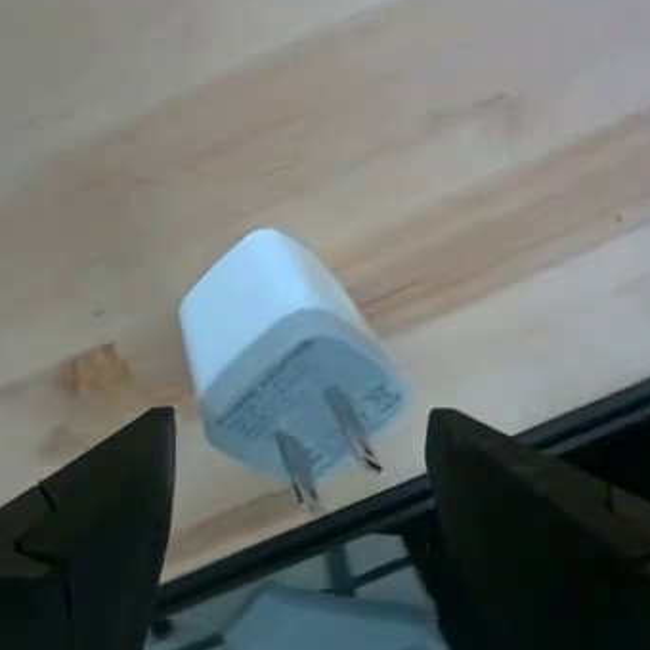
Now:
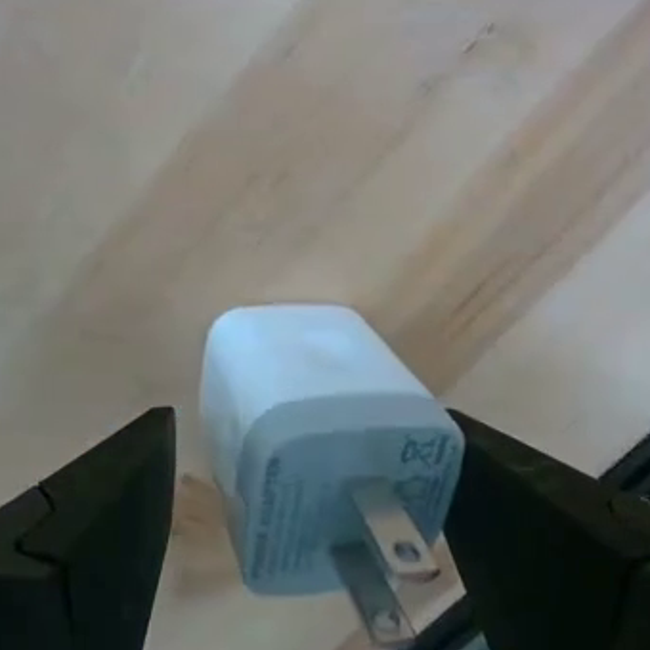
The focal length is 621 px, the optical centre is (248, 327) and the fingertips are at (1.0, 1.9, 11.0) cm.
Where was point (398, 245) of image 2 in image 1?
[368, 223]
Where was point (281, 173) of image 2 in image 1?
[307, 127]
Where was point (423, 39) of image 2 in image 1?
[453, 80]
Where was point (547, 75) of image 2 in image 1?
[520, 151]
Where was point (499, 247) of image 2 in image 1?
[434, 261]
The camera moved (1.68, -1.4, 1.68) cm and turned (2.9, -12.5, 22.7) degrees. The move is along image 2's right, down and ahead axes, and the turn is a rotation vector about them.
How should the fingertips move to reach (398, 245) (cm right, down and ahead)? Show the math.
Match in image 1: (368, 223)
Lens distortion: small
Without the rotation = (368, 223) rotated by (-2.9, 12.5, -22.7) degrees = (464, 182)
Parallax in x = 464 - 398 = 66 px
Pixels from centre = 464 - 248 = 216 px
Depth = (focal length * move right - pixels from centre * move ahead) / parallax = (621 * 1.68 - 216 * 1.68) / 66 = (1043.28 - 362.88) / 66 = 680.4 / 66 = 10.3 cm
Right of the camera = (x - centre x) * depth / focal length = (398 - 248) * 10.3 / 621 = 2.5 cm
Down from the camera = (y - centre y) * depth / focal length = (245 - 327) * 10.3 / 621 = -1.4 cm
Offset = (right, down, depth) - fingertips = (2.5, -1.4, 10.3) - (1.0, 1.9, 11.0) = (1.5, -3.3, -0.7) cm
Is that point where the fingertips would close? no
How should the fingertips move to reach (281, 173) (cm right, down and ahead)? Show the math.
Match in image 1: (307, 127)
Lens distortion: small
Without the rotation = (307, 127) rotated by (-2.9, 12.5, -22.7) degrees = (364, 121)
Parallax in x = 364 - 281 = 83 px
Pixels from centre = 364 - 248 = 116 px
Depth = (focal length * move right - pixels from centre * move ahead) / parallax = (621 * 1.68 - 116 * 1.68) / 83 = (1043.28 - 194.88) / 83 = 848.4 / 83 = 10.2 cm
Right of the camera = (x - centre x) * depth / focal length = (281 - 248) * 10.2 / 621 = 0.5 cm
Down from the camera = (y - centre y) * depth / focal length = (173 - 327) * 10.2 / 621 = -2.5 cm
Offset = (right, down, depth) - fingertips = (0.5, -2.5, 10.2) - (1.0, 1.9, 11.0) = (-0.5, -4.4, -0.8) cm
Is that point where the fingertips would close? no
